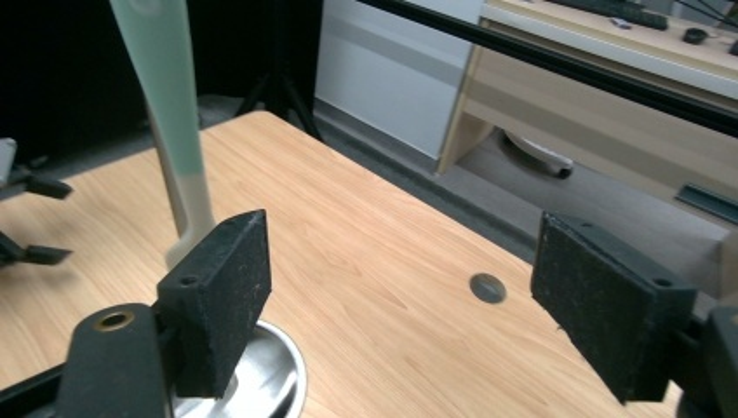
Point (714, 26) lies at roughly one hundred fifty-two centimetres from the camera.
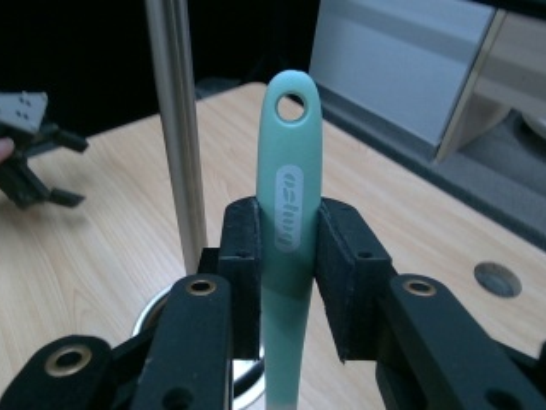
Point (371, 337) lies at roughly eight centimetres from the camera.
